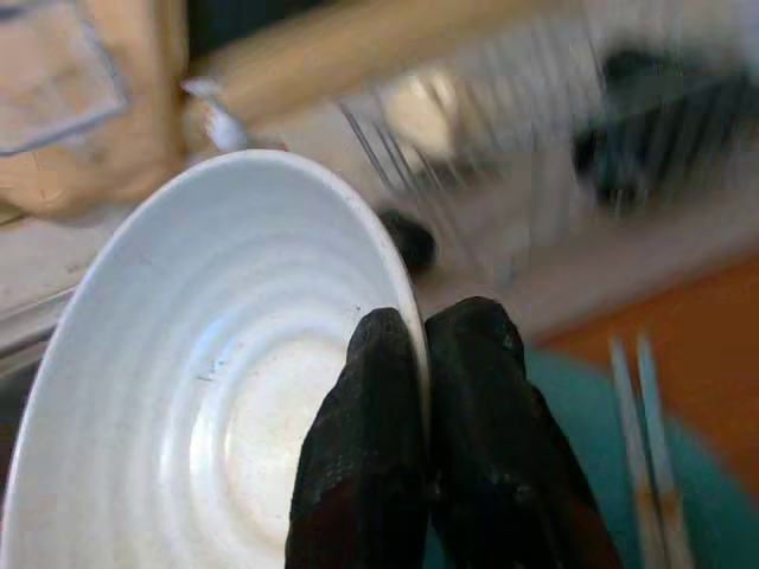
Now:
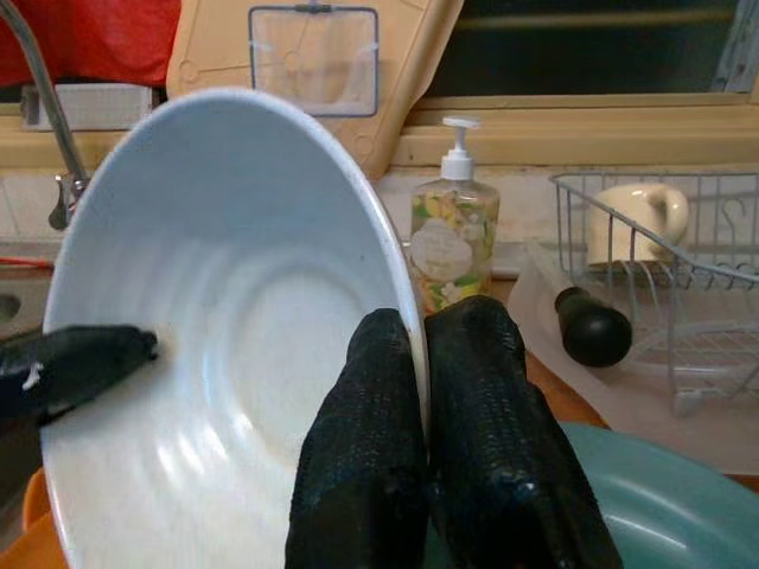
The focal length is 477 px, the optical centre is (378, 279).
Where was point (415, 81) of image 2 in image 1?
[165, 53]
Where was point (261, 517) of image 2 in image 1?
out of view
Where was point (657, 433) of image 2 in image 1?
hidden
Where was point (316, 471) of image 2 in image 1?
on the gripper
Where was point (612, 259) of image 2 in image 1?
[416, 164]
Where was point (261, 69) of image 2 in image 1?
out of view
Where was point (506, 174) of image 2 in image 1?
[302, 115]
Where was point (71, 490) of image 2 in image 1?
out of view
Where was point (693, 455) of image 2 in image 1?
hidden
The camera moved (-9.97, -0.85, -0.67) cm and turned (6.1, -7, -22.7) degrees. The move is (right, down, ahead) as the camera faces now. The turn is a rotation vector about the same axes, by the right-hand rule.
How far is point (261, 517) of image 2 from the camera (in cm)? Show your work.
In image 1: out of view, so can't triangulate
Estimated depth ≈ 16.5 cm
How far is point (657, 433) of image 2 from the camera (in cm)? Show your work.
In image 1: hidden, so can't triangulate
Estimated depth ≈ 28.6 cm
